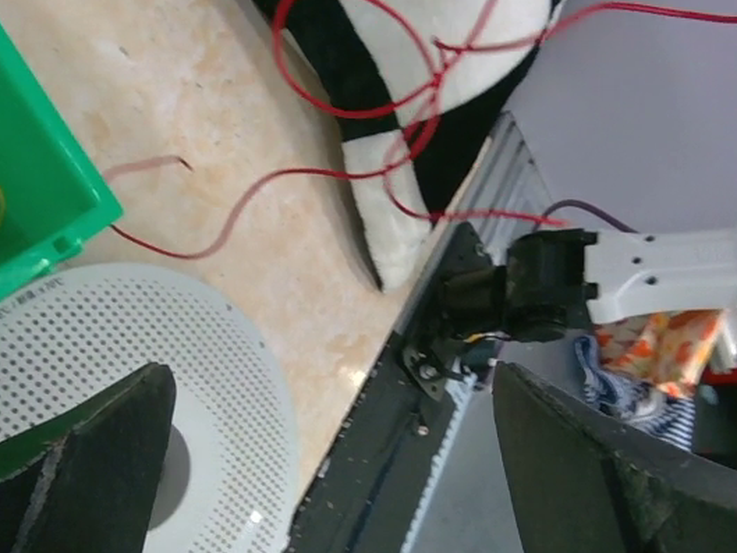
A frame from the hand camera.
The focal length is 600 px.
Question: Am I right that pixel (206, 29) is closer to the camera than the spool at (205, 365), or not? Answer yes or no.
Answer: no

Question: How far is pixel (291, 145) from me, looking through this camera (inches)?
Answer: I'd say 18.8 in.

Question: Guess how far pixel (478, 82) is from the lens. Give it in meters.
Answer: The camera is 0.435 m from pixel (478, 82).

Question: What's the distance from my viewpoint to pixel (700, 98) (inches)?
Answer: Somewhere near 27.7 in.

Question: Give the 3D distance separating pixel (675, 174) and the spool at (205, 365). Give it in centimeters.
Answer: That's roughly 68.2 cm.

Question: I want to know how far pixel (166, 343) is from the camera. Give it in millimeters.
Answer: I'd say 289 mm.

